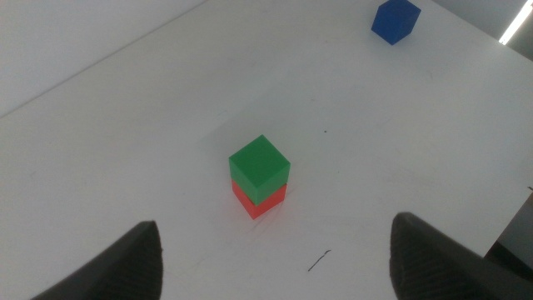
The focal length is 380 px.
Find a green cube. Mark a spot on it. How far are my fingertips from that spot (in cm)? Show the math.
Where the fingertips would meet: pixel (278, 248), depth ≈ 11.9 cm
Green cube: pixel (260, 167), depth ≈ 41.4 cm
Forward = object depth − fingertip depth = 41.4 − 11.9 = 29.5 cm
Right of the fingertips ≈ -1.0 cm
Down from the fingertips ≈ -1.3 cm
Total distance = √(forward² + right² + down²) = √(29.5² + (-1.0)² + (-1.3)²) = 29.5 cm
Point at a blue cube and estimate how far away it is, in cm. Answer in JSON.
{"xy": [396, 16], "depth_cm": 62.1}
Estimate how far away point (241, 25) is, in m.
0.713
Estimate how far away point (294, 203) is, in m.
0.511
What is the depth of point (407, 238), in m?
0.105
